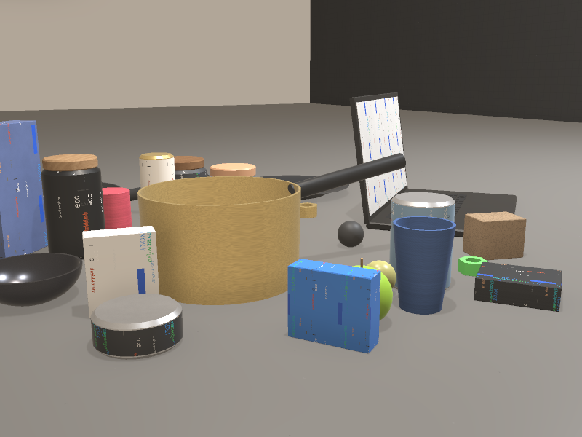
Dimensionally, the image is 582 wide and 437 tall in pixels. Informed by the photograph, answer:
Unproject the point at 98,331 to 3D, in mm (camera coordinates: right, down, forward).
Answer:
(-175, 103, 547)

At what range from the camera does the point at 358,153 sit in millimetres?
991

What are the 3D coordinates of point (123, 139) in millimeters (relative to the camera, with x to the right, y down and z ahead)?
(-701, -330, 2514)

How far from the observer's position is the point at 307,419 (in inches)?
17.73

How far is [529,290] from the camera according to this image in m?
0.66

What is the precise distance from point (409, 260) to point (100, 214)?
0.46 meters

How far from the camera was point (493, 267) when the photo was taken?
2.353ft

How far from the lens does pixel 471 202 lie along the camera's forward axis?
116.3cm

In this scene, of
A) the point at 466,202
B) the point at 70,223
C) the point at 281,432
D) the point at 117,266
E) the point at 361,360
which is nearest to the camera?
the point at 281,432

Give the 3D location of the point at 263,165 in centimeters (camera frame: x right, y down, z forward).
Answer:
(-7.9, -15.3, 174.9)

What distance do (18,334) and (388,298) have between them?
0.37 m

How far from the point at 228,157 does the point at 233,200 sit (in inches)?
43.36

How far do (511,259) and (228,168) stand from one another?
1.429 feet

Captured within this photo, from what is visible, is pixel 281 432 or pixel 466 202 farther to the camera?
pixel 466 202

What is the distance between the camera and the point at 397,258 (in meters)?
0.65

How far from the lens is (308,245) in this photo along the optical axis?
914mm

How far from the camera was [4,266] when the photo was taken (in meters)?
0.72

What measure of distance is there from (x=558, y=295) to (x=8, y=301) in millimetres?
595

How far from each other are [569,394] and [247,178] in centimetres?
49.3

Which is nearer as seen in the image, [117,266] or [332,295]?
[332,295]

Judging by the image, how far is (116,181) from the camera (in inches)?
58.58

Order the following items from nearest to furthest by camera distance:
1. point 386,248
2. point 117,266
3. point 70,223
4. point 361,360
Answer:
point 361,360 < point 117,266 < point 70,223 < point 386,248
